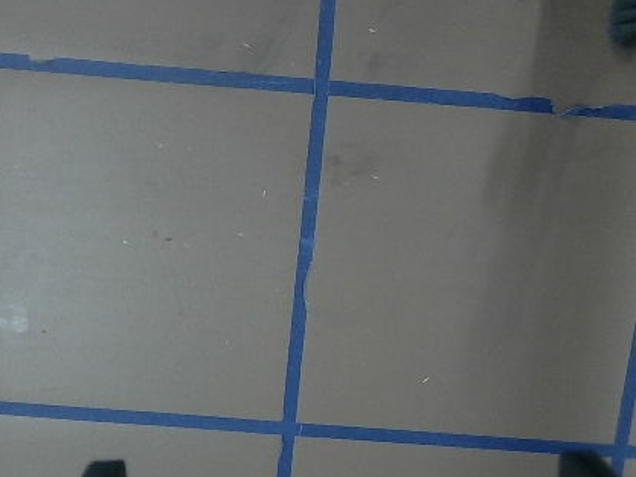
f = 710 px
**Question:** Range to the spot at (339, 422)?
Options: 0.268 metres | 0.508 metres | 0.075 metres | 0.142 metres
**Answer:** 0.508 metres

**Question:** What's the camera depth reading for the spot at (630, 145)?
Options: 0.967 metres | 0.237 metres | 0.479 metres | 0.118 metres
**Answer:** 0.479 metres

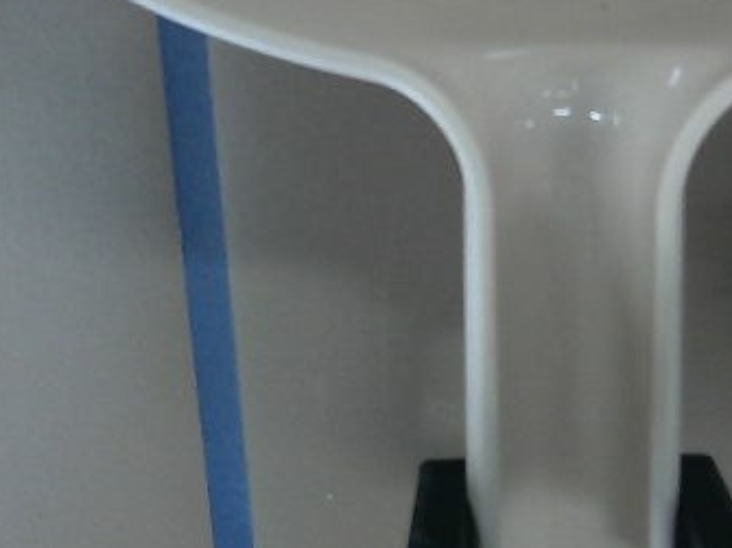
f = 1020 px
**Question:** Range to the spot at (186, 258)?
Options: 0.959 metres | 0.107 metres | 0.223 metres | 0.462 metres
**Answer:** 0.223 metres

**Question:** What's the camera depth reading for the spot at (501, 383)?
Options: 0.155 metres | 0.079 metres
**Answer:** 0.155 metres

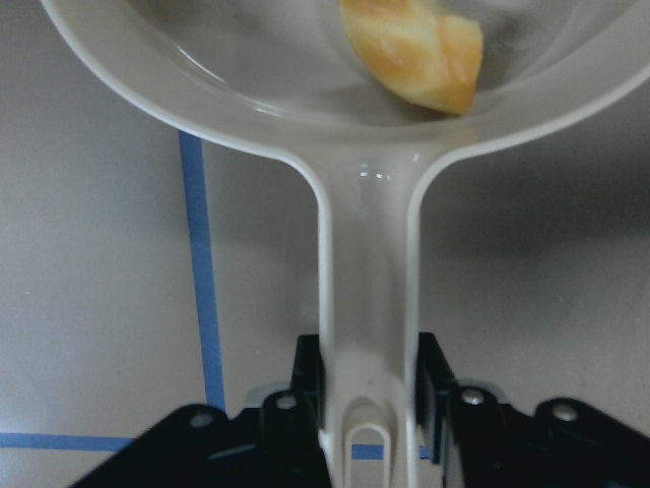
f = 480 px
**Question:** Range to the spot at (576, 27)?
Options: 0.175 metres | 0.101 metres
**Answer:** 0.175 metres

**Question:** What's the camera depth reading for the spot at (115, 399)?
Options: 0.495 metres | 0.244 metres | 1.005 metres
**Answer:** 0.244 metres

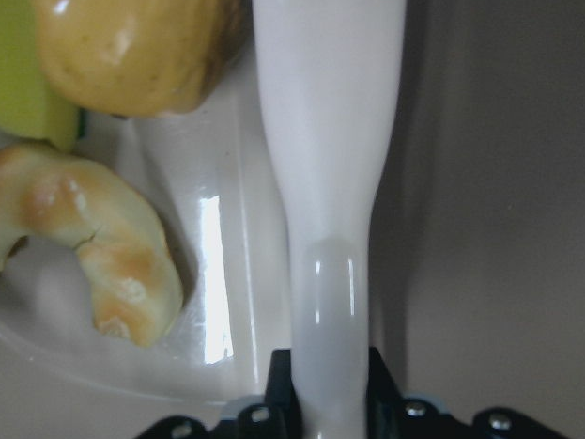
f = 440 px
**Question:** Range to the spot at (221, 280)?
Options: 0.286 metres | 0.443 metres | 0.184 metres
**Answer:** 0.184 metres

**Question:** What's the camera depth reading for the spot at (521, 8)?
Options: 0.156 metres | 0.083 metres
**Answer:** 0.156 metres

